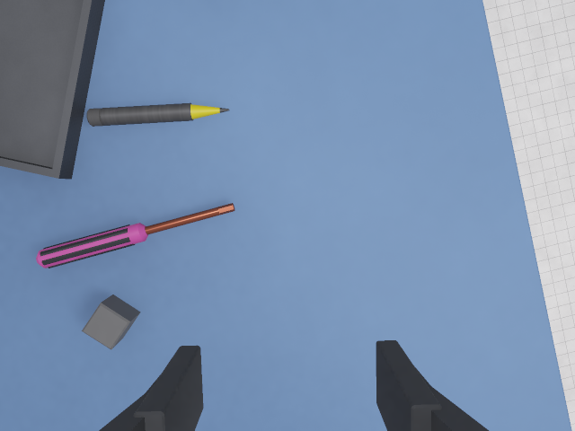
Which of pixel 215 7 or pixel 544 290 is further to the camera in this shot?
pixel 544 290

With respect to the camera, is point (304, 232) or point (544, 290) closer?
point (304, 232)

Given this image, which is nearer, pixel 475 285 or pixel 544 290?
pixel 475 285

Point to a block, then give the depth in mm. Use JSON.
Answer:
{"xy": [110, 321], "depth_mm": 254}

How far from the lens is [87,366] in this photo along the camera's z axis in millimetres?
278

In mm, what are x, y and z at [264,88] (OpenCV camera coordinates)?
(-15, -83, 268)

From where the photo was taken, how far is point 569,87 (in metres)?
0.896

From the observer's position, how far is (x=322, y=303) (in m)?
0.280

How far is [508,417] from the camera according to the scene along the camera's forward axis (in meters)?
0.290

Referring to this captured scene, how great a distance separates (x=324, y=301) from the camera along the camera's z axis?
0.280 metres

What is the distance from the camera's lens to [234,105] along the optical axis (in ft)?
0.880

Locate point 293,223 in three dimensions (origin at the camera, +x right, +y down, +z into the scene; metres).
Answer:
(0.004, 0.005, 0.275)

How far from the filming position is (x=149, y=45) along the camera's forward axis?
264mm

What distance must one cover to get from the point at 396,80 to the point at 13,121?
249mm

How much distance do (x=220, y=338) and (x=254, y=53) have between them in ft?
0.625

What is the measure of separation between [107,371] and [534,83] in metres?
0.982

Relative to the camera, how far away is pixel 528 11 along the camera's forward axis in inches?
34.70

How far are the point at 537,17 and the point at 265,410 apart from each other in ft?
3.248

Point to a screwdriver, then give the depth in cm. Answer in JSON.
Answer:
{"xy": [116, 239], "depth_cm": 25.9}

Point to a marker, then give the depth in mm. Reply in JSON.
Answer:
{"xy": [149, 114], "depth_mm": 256}
